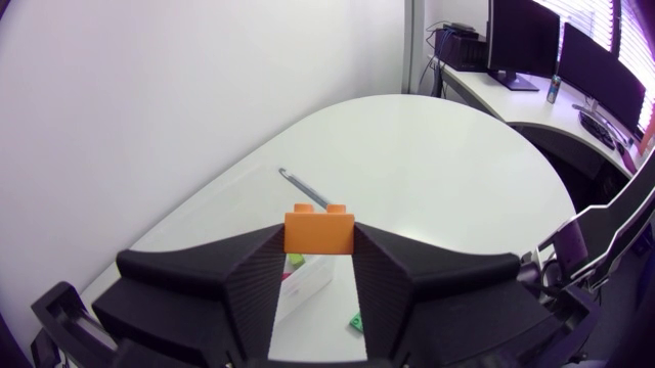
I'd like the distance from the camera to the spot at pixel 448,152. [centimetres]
58.1 cm.
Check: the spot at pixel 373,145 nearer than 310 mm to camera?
Nope.
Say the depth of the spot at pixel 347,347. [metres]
0.286 m.
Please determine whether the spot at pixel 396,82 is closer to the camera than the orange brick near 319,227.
Nope.
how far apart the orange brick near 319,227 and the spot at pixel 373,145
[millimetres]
568 mm.
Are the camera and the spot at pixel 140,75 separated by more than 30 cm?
Yep.
